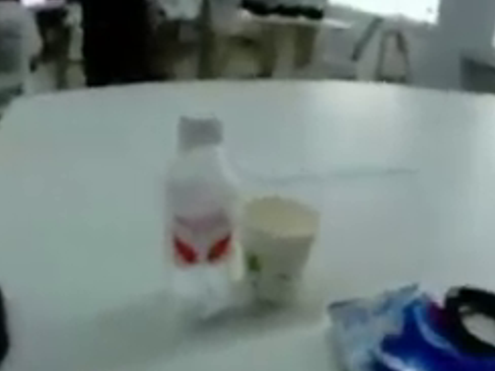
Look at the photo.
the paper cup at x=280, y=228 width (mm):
55
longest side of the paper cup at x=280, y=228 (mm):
96
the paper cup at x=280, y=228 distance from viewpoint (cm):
37
